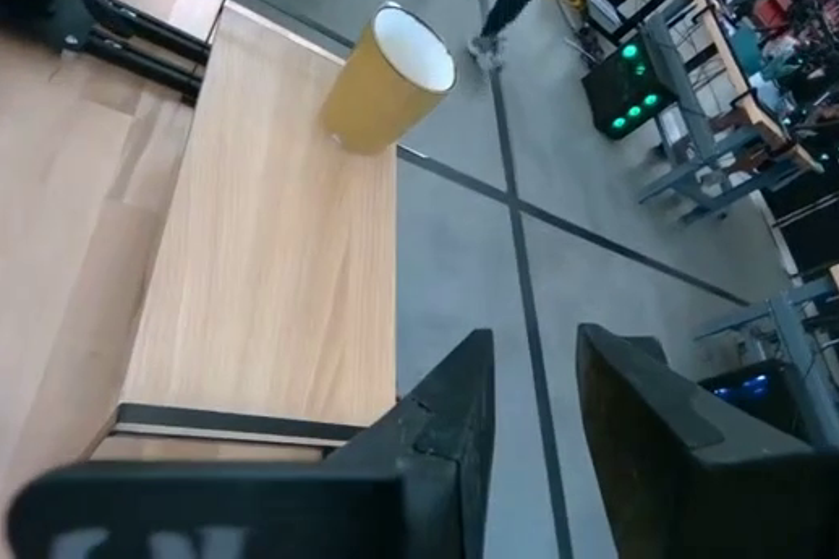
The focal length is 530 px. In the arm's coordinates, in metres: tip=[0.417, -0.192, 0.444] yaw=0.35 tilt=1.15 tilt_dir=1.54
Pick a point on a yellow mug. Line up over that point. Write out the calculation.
Yellow mug: at (383, 76)
Spot straight below the gripper: (146, 545)
Error right in the image ≈ 0.038 m
Error up in the image ≈ 0.355 m
Image right, in the arm's axes = (cos(yaw), sin(yaw)) = (cos(0.35), sin(0.35)) = (0.939, 0.343)
Image up, in the arm's axes = (-sin(yaw), cos(yaw)) = (-0.343, 0.939)
Move = error right × image right + error up × image up = 0.038 × (0.939, 0.343) + 0.355 × (-0.343, 0.939) = (-0.086, 0.346) m
Goal = tip + move = (0.417, -0.192) + (-0.086, 0.346) = (0.331, 0.154) m
Length of the move = √((-0.086)² + 0.346²) = 0.357 m
Lined up before the move (within 0.02 m)? 0.357 ≥ 0.02, so no
